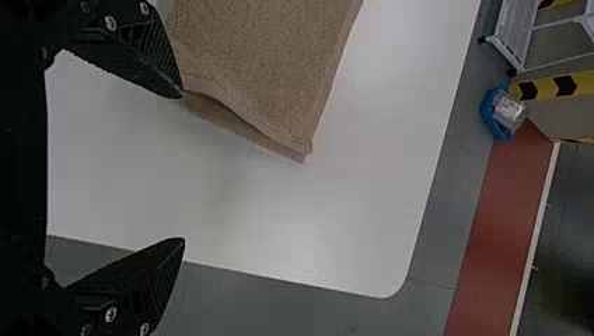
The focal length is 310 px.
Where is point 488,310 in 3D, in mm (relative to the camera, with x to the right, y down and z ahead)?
(1287, 989, 2076)

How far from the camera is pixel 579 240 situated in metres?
2.842

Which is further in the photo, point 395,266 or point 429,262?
point 429,262

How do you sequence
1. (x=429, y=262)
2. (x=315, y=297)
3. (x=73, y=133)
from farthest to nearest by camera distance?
(x=429, y=262) → (x=315, y=297) → (x=73, y=133)

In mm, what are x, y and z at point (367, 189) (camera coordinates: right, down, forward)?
(81, 28, 370)

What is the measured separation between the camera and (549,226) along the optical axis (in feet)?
8.248

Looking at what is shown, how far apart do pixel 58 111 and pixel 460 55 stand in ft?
1.579

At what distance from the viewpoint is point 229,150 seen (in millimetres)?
286

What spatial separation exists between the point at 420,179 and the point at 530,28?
2014 mm

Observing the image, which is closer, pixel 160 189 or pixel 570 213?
pixel 160 189

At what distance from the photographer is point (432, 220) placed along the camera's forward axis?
169.6 centimetres

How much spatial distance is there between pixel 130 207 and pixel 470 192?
6.621ft

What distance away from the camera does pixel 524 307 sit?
7.691ft

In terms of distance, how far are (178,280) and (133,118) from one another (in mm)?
949

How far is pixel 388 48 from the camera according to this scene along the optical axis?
375 millimetres

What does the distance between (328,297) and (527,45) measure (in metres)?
2.047

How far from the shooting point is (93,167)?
0.764 feet

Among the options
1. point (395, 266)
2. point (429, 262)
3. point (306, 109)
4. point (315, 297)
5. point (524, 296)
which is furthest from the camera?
point (524, 296)

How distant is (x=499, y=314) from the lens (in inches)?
84.89

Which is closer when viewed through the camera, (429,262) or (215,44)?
(215,44)

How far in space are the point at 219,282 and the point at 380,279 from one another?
2.856ft

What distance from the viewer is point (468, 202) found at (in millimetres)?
1875

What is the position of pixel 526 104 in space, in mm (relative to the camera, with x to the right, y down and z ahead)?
(1520, -423, 2039)
